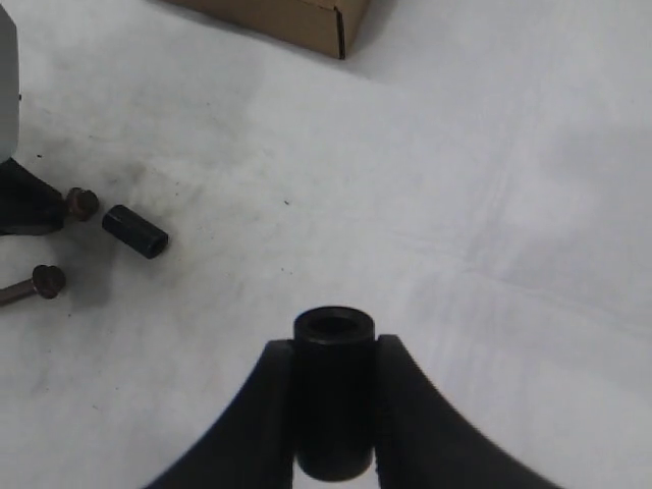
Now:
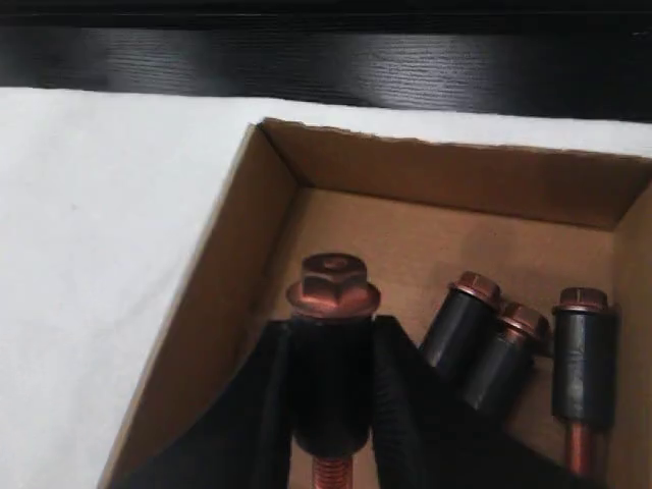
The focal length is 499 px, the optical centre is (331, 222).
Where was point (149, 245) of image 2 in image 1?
out of view
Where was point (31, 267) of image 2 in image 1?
out of view
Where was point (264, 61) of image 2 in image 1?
out of view
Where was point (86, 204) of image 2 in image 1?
out of view
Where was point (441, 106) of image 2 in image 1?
out of view
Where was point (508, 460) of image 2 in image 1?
on the gripper
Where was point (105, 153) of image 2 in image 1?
out of view
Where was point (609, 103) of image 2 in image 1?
out of view
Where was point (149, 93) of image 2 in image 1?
out of view
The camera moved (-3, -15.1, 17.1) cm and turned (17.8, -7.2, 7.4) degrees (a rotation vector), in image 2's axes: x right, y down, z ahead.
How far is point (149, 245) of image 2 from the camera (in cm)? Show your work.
Same point in image 1: out of view, so can't triangulate
Depth ~ 25.7 cm
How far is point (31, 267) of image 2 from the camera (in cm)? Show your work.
Same point in image 1: out of view, so can't triangulate
Depth ~ 26.7 cm
